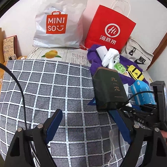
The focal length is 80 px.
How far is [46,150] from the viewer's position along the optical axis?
1.59 inches

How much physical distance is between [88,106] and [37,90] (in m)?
0.153

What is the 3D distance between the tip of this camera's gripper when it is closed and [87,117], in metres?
0.076

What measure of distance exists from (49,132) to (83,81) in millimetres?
203

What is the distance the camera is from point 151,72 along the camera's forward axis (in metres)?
0.623

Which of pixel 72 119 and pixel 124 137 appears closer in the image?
pixel 124 137

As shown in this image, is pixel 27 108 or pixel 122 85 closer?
pixel 27 108

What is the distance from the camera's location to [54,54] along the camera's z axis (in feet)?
1.043

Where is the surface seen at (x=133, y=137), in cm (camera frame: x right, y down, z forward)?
(4.7, 5.1, 5.1)

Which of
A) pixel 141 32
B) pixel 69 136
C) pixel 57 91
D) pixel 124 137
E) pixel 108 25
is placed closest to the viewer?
pixel 124 137

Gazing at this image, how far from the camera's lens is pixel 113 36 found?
1.173 ft

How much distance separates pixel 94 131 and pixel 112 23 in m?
0.465

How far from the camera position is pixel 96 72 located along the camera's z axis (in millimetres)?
240

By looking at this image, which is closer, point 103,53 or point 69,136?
point 69,136

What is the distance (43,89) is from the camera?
205mm

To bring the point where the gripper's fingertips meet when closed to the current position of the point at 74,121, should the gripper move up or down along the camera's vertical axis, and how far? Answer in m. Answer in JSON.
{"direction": "down", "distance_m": 0.048}

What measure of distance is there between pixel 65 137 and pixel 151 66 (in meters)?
0.984

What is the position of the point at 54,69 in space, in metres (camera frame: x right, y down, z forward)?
(-0.094, -0.048, 0.246)

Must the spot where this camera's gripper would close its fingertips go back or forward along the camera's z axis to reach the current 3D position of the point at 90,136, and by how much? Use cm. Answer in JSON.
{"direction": "forward", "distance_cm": 3.1}

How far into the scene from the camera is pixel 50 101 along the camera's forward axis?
0.193m

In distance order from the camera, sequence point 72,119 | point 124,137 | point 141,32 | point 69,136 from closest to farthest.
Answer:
point 124,137 < point 69,136 < point 72,119 < point 141,32

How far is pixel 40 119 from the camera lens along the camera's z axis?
15.5 cm

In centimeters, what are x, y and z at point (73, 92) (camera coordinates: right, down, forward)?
(-3.0, 2.6, 22.6)

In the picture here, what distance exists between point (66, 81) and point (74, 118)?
11.4cm

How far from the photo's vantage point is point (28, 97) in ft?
0.577

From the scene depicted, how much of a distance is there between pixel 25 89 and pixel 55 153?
190 millimetres

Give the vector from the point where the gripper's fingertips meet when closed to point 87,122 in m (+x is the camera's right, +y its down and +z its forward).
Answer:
(0.001, 0.053, 0.053)
